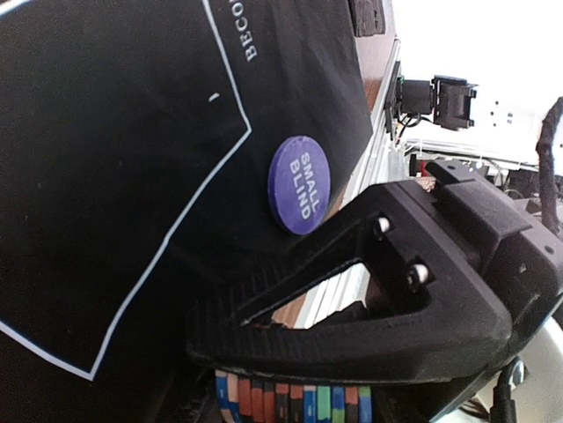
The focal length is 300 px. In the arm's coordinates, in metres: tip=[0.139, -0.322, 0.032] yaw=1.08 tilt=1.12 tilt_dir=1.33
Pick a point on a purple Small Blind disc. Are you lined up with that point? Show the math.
Purple Small Blind disc: at (300, 172)
Where the gripper would land if it went straight down: (224, 347)
Error right in the image ≈ 0.053 m
Error up in the image ≈ 0.064 m
Image right, in the arm's axes = (cos(yaw), sin(yaw)) = (cos(1.08), sin(1.08)) = (0.471, 0.882)
Image up, in the arm's axes = (-sin(yaw), cos(yaw)) = (-0.882, 0.471)
Move = error right × image right + error up × image up = 0.053 × (0.471, 0.882) + 0.064 × (-0.882, 0.471) = (-0.031, 0.077) m
Goal = tip + move = (0.139, -0.322) + (-0.031, 0.077) = (0.108, -0.245) m
Length of the move = √((-0.031)² + 0.077²) = 0.083 m
Lined up (within 0.02 m)? 0.083 ≥ 0.02, so no
